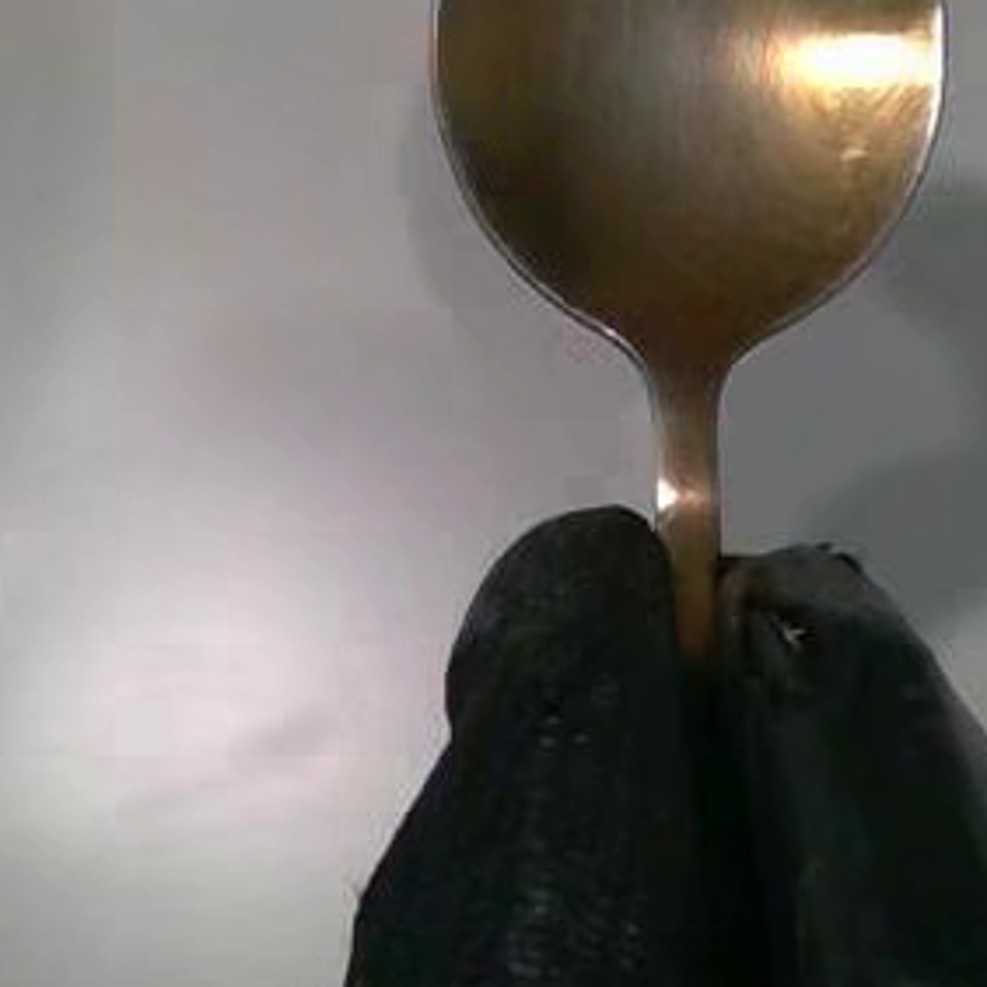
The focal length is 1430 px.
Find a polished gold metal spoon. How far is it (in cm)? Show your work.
Position in the image: (694, 26)
Edge pixels: (434, 24), (892, 226)
Apparent size = sqrt((892 - 434)^2 + (226 - 24)^2) = 501 px
Actual size: about 4.1 cm
Distance = focal length * actual size / apparent size = 1430 * 4.1 / 501 = 11.7 cm
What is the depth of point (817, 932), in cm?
6.3
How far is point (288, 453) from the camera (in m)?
0.160
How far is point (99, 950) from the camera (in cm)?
14.2
